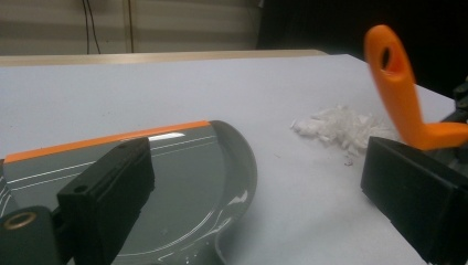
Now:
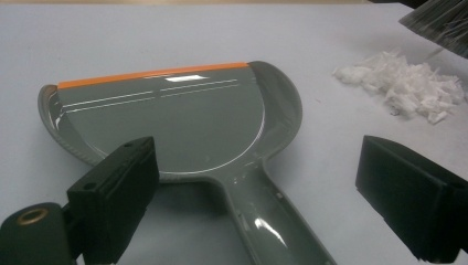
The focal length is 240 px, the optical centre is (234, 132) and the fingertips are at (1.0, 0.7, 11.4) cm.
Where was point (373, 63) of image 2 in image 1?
[328, 115]
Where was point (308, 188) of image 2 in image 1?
[267, 254]
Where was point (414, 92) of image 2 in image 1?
[364, 141]
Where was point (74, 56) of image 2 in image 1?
[29, 123]
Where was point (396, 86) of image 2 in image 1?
[348, 137]
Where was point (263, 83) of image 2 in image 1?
[225, 141]
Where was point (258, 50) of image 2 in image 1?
[220, 106]
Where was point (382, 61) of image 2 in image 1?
[335, 113]
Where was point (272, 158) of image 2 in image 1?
[226, 231]
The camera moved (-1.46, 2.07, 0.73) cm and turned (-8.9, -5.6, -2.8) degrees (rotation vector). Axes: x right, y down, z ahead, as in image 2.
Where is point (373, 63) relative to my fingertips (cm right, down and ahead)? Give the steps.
Same point in image 1: (328, 115)
Lens distortion: small
Corrected for the turn = (328, 115) rotated by (8.9, 5.6, 2.8) degrees = (361, 81)
Parallax in y = 81 - 63 = 18 px
Pixels from centre = 81 - 132 = -51 px
Depth = (focal length * move down - pixels from centre * move ahead) / parallax = (240 * 2.07 - (-51) * 0.73) / 18 = (496.8 - (-37.23)) / 18 = 534.03 / 18 = 29.7 cm
Right of the camera ~ 17.4 cm
Down from the camera ~ -8.6 cm
Offset = (right, down, depth) - fingertips = (17.4, -8.6, 29.7) - (1.0, 0.7, 11.4) = (16.4, -9.3, 18.3) cm
Between the fingers? no
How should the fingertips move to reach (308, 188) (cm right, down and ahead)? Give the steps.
Same point in image 1: (267, 254)
Lens distortion: small
Corrected for the turn = (267, 254) rotated by (8.9, 5.6, 2.8) degrees = (284, 214)
Parallax in y = 214 - 188 = 26 px
Pixels from centre = 214 - 132 = 82 px
Depth = (focal length * move down - pixels from centre * move ahead) / parallax = (240 * 2.07 - 82 * 0.73) / 26 = (496.8 - 59.86) / 26 = 436.94 / 26 = 16.8 cm
Right of the camera = (x - centre x) * depth / focal length = (308 - 234) * 16.8 / 240 = 5.2 cm
Down from the camera = (y - centre y) * depth / focal length = (188 - 132) * 16.8 / 240 = 3.9 cm
Offset = (right, down, depth) - fingertips = (5.2, 3.9, 16.8) - (1.0, 0.7, 11.4) = (4.2, 3.2, 5.4) cm
Between the fingers? no
